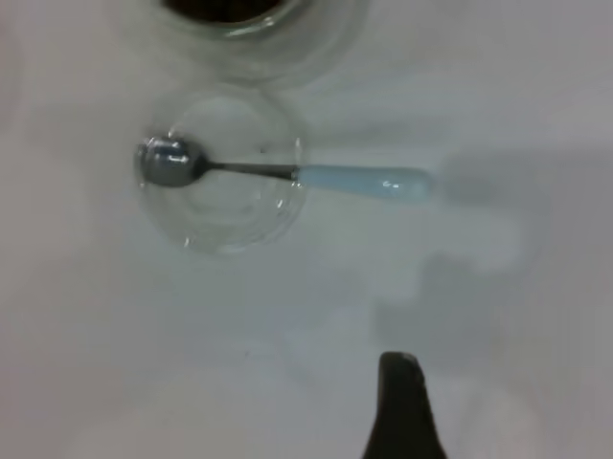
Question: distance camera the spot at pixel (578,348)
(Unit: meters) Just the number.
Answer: 0.281

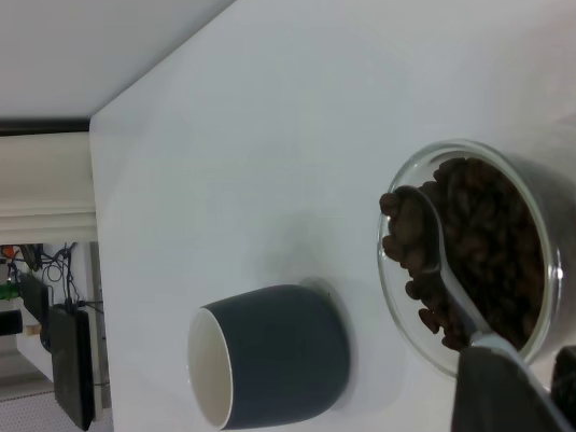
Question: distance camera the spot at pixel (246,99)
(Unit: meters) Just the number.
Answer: 0.540

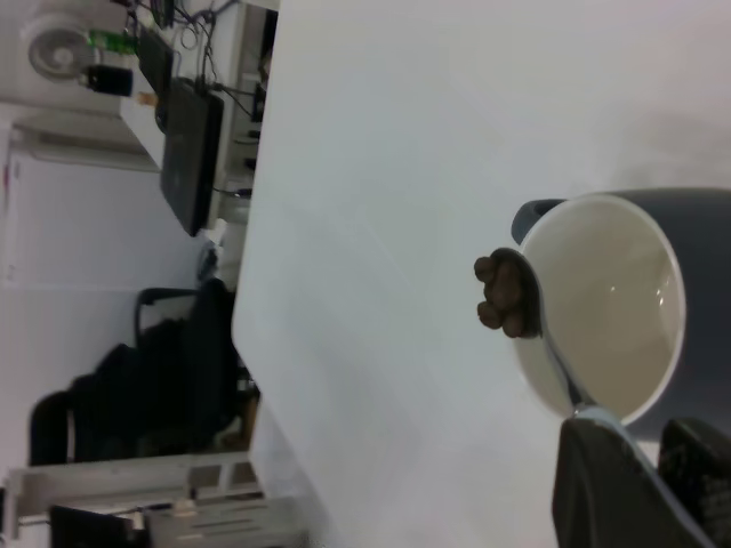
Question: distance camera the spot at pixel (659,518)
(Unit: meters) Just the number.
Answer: 0.091

